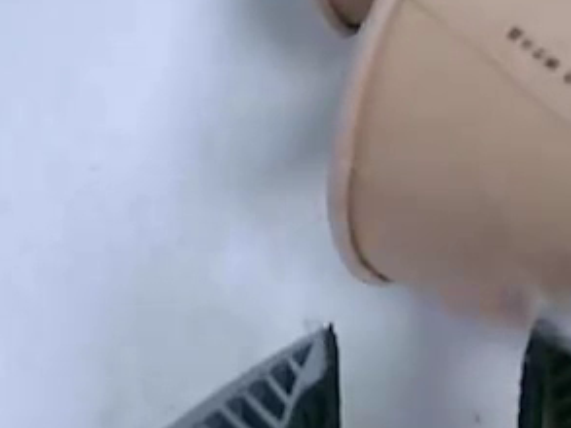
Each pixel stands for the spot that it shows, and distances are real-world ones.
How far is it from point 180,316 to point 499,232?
111mm

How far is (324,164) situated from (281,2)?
4.9 cm

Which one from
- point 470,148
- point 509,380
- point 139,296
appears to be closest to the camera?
point 470,148

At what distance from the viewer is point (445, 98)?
0.347ft

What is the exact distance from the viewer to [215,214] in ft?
0.691

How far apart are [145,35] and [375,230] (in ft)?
0.455

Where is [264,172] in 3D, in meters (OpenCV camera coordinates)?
(-0.005, -0.010, 0.208)

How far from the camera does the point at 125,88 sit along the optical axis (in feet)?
0.784

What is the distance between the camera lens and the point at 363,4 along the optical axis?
0.150 metres

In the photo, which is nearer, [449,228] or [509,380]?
[449,228]

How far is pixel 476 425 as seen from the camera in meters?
0.163

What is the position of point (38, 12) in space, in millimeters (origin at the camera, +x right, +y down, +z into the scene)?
(-72, -59, 266)

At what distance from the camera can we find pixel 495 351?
0.165m

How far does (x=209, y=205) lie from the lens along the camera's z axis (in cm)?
21.2

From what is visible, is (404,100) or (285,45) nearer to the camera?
(404,100)

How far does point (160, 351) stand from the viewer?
20.5 centimetres

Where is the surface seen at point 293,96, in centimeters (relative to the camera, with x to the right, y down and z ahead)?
(0.2, -2.8, 21.1)

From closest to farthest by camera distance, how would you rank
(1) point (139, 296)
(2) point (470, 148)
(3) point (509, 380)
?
(2) point (470, 148)
(3) point (509, 380)
(1) point (139, 296)

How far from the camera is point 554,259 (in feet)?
0.349

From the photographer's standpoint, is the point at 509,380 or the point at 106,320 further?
the point at 106,320

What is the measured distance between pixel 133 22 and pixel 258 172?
0.066m

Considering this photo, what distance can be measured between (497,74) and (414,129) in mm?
13
